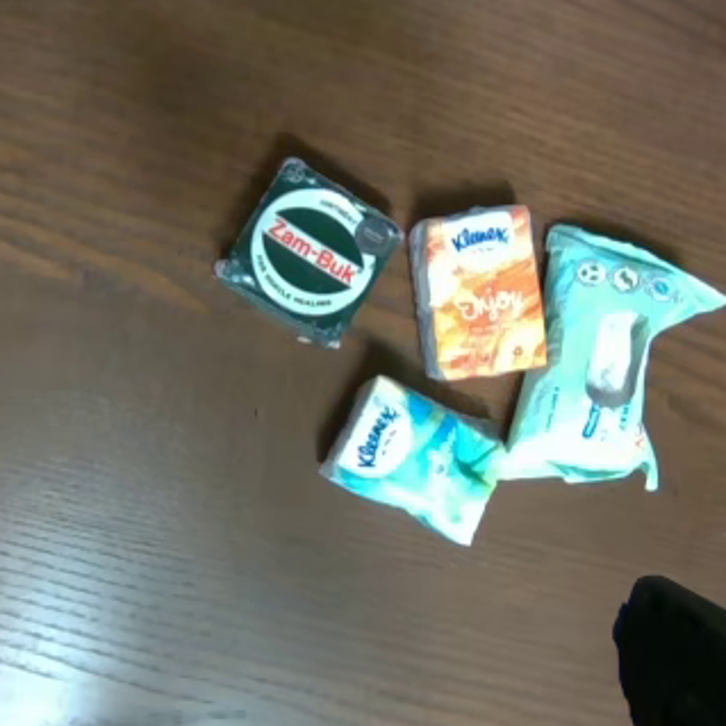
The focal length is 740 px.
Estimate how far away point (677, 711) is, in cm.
7.9
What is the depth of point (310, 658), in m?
0.354
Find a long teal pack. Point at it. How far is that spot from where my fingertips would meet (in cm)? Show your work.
Where the fingertips would meet: pixel (247, 622), depth ≈ 9.5 cm
Long teal pack: pixel (622, 294), depth ≈ 33.4 cm
Ahead = object depth - fingertip depth = 33.4 - 9.5 = 23.9 cm
Right of the fingertips ≈ 16.8 cm
Down from the fingertips ≈ -6.4 cm
Straight-line distance = √(ahead² + right² + down²) = √(23.9² + 16.8² + (-6.4)²) = 29.9 cm
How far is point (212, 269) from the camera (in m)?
0.346
